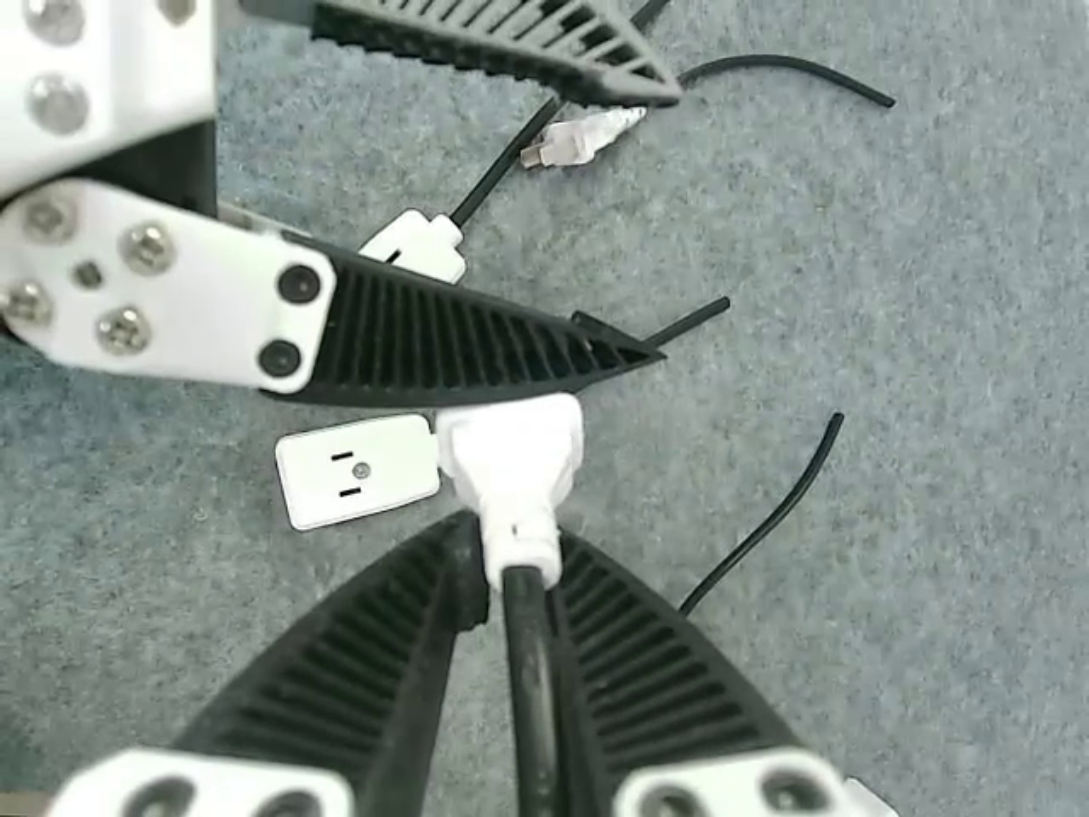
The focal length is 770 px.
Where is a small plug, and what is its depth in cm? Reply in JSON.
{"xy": [579, 138], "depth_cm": 27.1}
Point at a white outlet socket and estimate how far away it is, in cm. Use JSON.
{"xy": [351, 475], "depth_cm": 24.9}
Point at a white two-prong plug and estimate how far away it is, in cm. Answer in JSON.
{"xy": [511, 465], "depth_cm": 12.5}
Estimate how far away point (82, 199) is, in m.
0.09
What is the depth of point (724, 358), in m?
0.30
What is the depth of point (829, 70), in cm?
32.0
